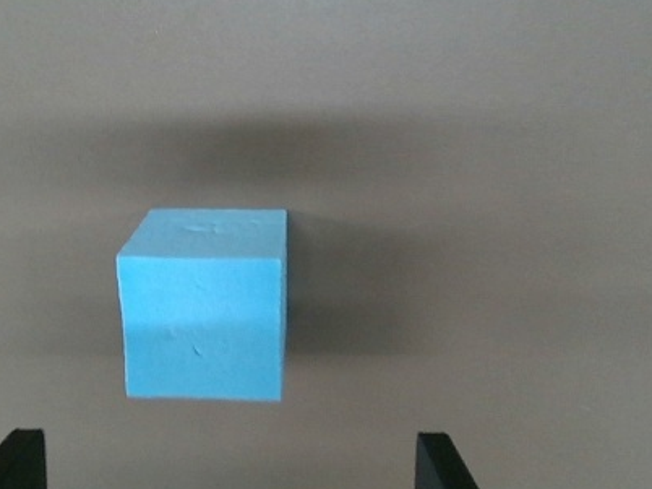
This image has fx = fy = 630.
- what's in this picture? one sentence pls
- A foam-like block sits on a plain surface, with two dark gripper fingertips poking in at the bottom edge.
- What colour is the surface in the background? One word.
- Grey
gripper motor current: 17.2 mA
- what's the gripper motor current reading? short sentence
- The gripper motor current reads 17.2 mA.
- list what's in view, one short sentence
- A single cube, a plain flat surface and the tips of two gripper fingers.
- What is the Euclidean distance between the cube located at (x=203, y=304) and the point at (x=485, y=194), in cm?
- ~13.3 centimeters
